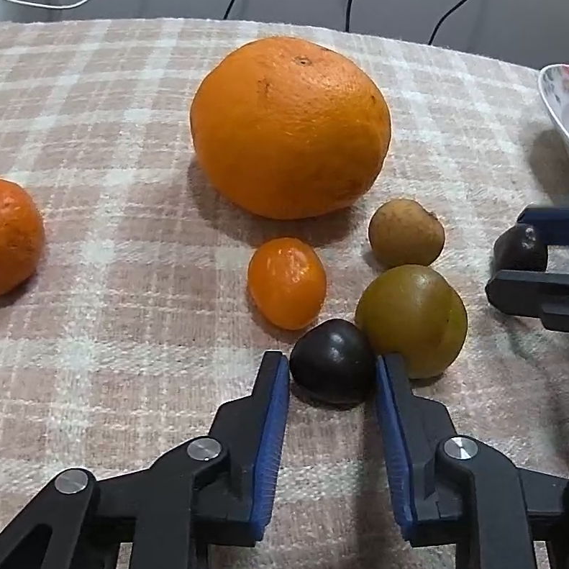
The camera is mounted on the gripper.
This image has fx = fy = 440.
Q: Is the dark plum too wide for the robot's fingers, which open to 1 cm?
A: Yes
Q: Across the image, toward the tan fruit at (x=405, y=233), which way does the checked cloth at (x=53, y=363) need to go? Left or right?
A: right
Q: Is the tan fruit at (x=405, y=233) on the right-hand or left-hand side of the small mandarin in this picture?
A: right
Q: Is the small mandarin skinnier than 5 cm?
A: Yes
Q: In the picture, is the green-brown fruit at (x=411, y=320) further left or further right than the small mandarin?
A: right
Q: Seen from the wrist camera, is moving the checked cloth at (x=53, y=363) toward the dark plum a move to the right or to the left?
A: right
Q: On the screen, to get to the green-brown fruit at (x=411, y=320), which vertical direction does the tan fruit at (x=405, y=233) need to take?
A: down
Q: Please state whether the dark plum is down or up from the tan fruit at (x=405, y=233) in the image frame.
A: down
